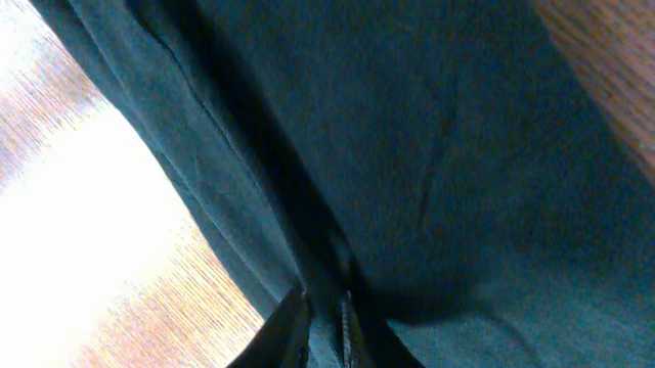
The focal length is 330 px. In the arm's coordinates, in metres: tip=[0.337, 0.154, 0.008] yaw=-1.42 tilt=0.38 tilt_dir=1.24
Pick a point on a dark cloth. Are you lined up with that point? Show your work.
Dark cloth: at (394, 117)
Where the gripper would land: (330, 294)
Gap right in the image ≈ 0.015 m
Gap up in the image ≈ 0.053 m
Image right, in the arm's axes = (cos(yaw), sin(yaw)) = (cos(-1.42), sin(-1.42)) = (0.150, -0.989)
Image up, in the arm's axes = (-sin(yaw), cos(yaw)) = (0.989, 0.150)
Move = gap right · image right + gap up · image up = 0.015 · (0.150, -0.989) + 0.053 · (0.989, 0.150) = (0.055, -0.007) m
Goal = tip + move = (0.337, 0.154) + (0.055, -0.007) = (0.392, 0.147) m
Distance to move = √(0.055² + (-0.007)²) = 0.055 m
Lined up (within 0.02 m)? 0.055 ≥ 0.02, so no
